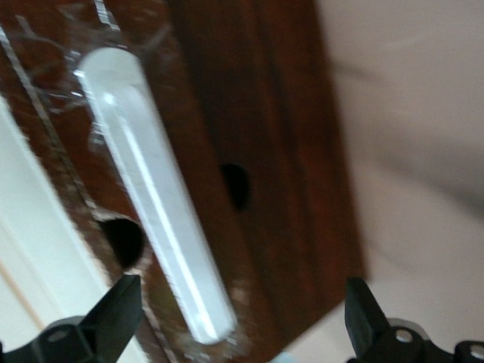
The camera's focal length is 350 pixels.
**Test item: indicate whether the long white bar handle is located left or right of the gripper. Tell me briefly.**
Left!

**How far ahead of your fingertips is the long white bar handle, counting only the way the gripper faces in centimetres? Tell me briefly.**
4.9 cm from the fingertips.

